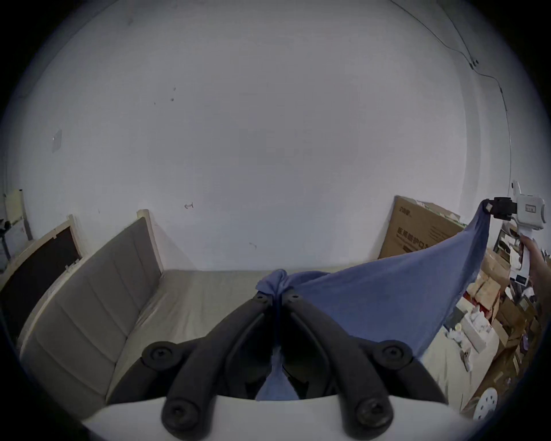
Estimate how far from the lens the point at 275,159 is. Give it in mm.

732

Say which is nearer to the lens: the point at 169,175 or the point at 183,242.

point at 169,175

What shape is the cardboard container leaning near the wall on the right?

It is a rectangular box.

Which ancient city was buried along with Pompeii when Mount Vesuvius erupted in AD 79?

Herculaneum was also buried by that eruption.

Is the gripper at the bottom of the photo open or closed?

It looks closed, with its fingers pinching a piece of blue cloth.

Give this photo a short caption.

Gripper stretching a blue cloth

